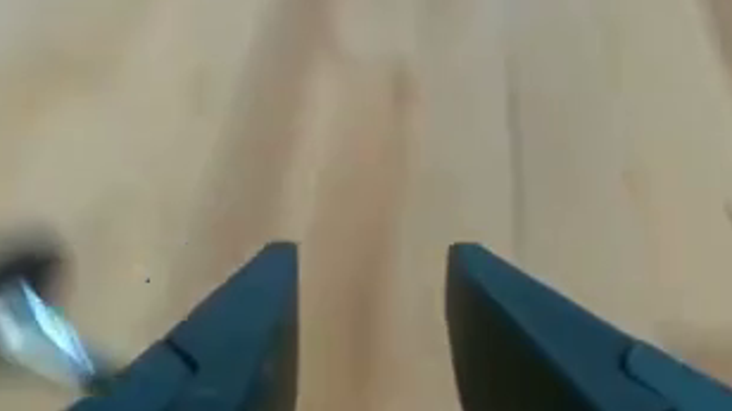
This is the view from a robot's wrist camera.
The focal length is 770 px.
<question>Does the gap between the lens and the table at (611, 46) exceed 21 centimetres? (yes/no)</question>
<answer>Yes.</answer>
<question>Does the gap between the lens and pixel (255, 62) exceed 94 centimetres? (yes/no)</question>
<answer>No.</answer>
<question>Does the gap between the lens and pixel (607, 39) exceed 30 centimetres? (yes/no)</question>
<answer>Yes.</answer>
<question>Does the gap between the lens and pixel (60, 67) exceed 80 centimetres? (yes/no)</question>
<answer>No.</answer>
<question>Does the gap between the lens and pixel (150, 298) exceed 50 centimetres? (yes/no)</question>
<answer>No.</answer>
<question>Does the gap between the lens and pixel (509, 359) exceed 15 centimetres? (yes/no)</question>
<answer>No.</answer>
